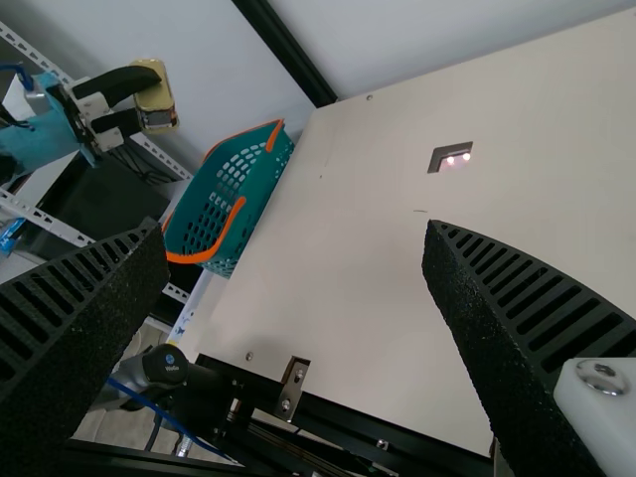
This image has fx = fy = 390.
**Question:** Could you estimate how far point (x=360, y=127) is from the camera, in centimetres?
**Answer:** 77.6 centimeters

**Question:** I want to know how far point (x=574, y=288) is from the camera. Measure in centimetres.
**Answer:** 7.7 centimeters

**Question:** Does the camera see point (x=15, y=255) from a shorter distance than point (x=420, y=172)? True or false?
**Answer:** false

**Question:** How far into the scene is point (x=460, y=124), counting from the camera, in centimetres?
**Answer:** 60.9 centimeters

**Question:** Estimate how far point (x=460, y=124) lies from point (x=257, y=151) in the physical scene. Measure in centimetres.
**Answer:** 58.4 centimeters

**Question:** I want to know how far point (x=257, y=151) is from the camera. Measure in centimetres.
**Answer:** 104.5 centimeters

